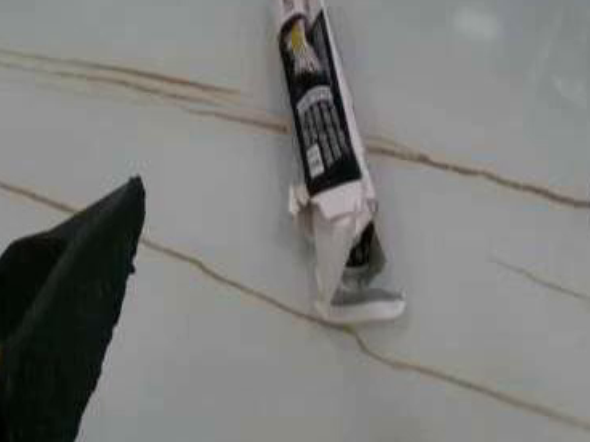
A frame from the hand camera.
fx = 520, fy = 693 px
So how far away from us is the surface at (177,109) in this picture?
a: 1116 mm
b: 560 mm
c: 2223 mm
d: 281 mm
d
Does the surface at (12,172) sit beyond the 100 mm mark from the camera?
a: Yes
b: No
a
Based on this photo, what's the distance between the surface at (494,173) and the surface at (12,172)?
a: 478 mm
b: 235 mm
b
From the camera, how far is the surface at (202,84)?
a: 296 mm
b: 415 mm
a
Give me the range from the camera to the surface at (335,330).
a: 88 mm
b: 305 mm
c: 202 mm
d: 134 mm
c
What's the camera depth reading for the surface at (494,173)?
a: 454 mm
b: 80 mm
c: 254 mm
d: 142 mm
c
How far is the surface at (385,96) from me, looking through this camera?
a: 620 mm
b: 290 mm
b
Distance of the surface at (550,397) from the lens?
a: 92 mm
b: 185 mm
b
